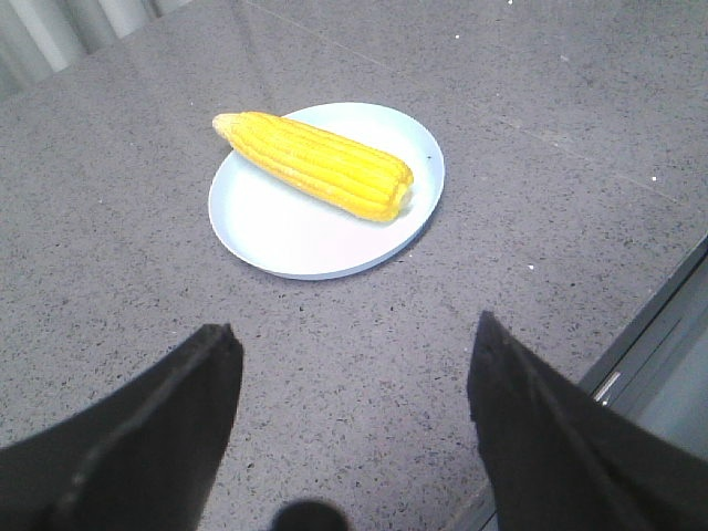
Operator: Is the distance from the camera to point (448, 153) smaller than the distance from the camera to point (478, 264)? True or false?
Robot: False.
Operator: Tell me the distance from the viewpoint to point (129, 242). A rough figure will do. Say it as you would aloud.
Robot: Forty-three centimetres.
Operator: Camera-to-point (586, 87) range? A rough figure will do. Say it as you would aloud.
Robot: Forty-six centimetres.
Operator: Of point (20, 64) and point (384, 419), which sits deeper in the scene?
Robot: Point (20, 64).
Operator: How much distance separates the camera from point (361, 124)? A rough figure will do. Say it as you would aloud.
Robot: Forty-six centimetres.
